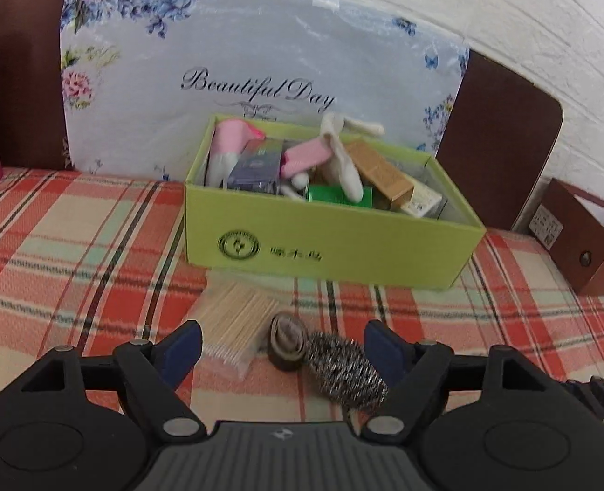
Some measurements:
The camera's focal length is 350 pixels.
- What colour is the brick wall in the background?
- White
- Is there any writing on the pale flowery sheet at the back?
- Yes, there is.
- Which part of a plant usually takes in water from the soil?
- The roots
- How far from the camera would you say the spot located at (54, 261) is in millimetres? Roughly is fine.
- I'd say 266mm.
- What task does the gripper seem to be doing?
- Probably picking up small items
